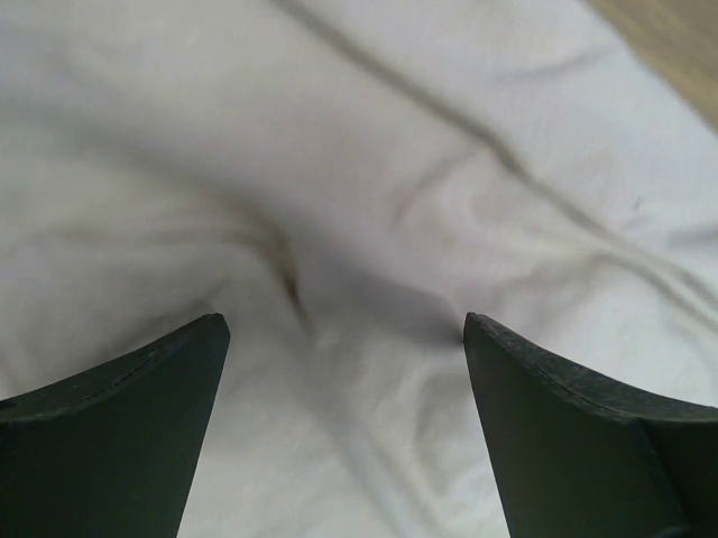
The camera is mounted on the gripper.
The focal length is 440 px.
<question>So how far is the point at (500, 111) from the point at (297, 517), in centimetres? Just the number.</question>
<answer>19.4</answer>
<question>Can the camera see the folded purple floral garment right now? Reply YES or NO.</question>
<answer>NO.</answer>
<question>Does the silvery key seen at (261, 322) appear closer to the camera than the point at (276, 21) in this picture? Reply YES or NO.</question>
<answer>Not in the image.</answer>
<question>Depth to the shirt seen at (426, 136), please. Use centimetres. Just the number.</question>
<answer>16.3</answer>
